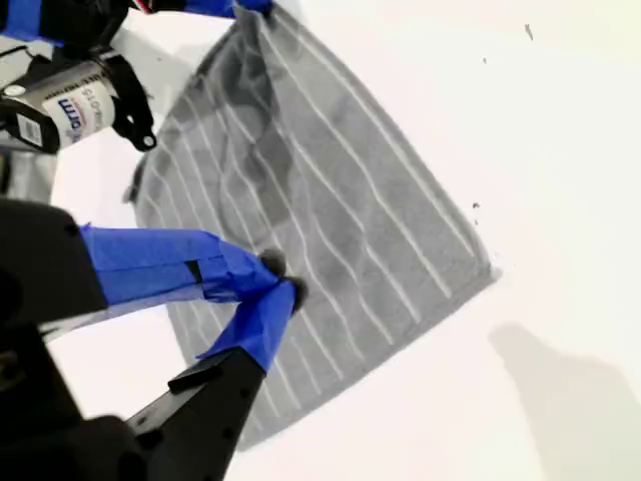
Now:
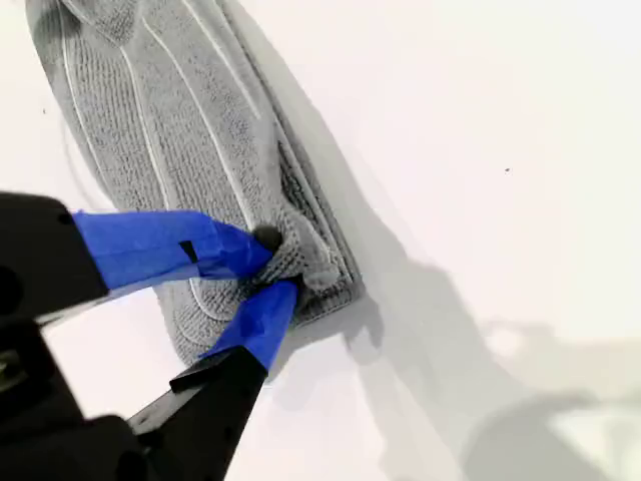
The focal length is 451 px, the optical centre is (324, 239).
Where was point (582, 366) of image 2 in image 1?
[446, 390]
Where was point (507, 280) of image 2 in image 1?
[412, 346]
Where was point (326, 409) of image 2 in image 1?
[323, 427]
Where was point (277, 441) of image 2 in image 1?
[293, 452]
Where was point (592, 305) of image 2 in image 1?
[446, 358]
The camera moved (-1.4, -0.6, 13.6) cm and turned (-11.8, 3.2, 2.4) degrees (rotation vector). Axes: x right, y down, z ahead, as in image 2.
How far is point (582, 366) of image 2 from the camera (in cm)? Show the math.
Same point in image 1: (446, 390)
Lens distortion: small
With the camera's turn undone = (446, 390) rotated by (11.8, -3.2, -2.4) degrees = (419, 286)
Parallax in x = 419 - 582 = -163 px
Pixels from centre = 419 - 324 = 95 px
Depth = (focal length * move right - pixels from centre * move ahead) / parallax = (451 * (-1.4) - 95 * 13.6) / (-163) = (-631.4 - 1292) / (-163) = -1923.4 / (-163) = 11.8 cm
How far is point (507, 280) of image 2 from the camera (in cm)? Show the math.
Same point in image 1: (412, 346)
Lens distortion: small
With the camera's turn undone = (412, 346) rotated by (11.8, -3.2, -2.4) degrees = (386, 248)
Parallax in x = 386 - 507 = -121 px
Pixels from centre = 386 - 324 = 62 px
Depth = (focal length * move right - pixels from centre * move ahead) / parallax = (451 * (-1.4) - 62 * 13.6) / (-121) = (-631.4 - 843.2) / (-121) = -1474.6 / (-121) = 12.2 cm
